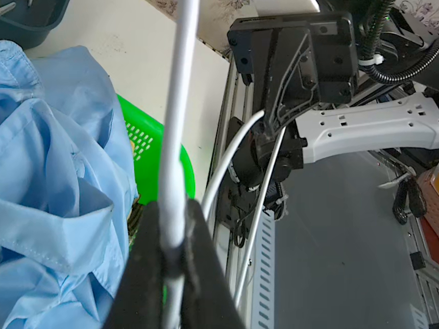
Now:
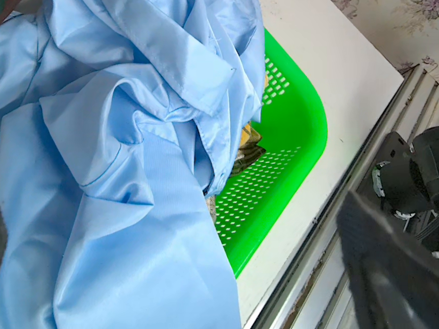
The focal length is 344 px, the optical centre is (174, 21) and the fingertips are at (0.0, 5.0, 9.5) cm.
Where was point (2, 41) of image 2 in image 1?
out of view
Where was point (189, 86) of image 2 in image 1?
[75, 262]
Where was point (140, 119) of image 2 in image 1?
[33, 327]
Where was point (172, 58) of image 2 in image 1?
[51, 246]
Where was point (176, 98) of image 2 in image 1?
[65, 274]
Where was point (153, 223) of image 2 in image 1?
out of view
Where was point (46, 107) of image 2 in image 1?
out of view
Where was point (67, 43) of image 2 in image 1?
out of view
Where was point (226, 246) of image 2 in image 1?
out of view
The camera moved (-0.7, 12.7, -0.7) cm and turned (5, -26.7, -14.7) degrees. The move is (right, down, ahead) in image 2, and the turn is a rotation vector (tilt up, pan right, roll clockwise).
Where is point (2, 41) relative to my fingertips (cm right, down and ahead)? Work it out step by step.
In image 1: out of view, so can't triangulate
Depth ≈ 28.6 cm
Right of the camera ≈ -14.3 cm
Down from the camera ≈ 1.5 cm
Offset = (right, down, depth) - fingertips = (-14.3, 1.5, 28.6) - (0.0, 5.0, 9.5) = (-14.3, -3.5, 19.1) cm
Is that point where the fingertips would close? no
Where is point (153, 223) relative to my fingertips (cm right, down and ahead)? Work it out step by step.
In image 1: out of view, so can't triangulate
Depth ≈ 22.5 cm
Right of the camera ≈ -1.4 cm
Down from the camera ≈ 12.4 cm
Offset = (right, down, depth) - fingertips = (-1.4, 12.4, 22.5) - (0.0, 5.0, 9.5) = (-1.4, 7.4, 13.0) cm
Is that point where the fingertips would close? no
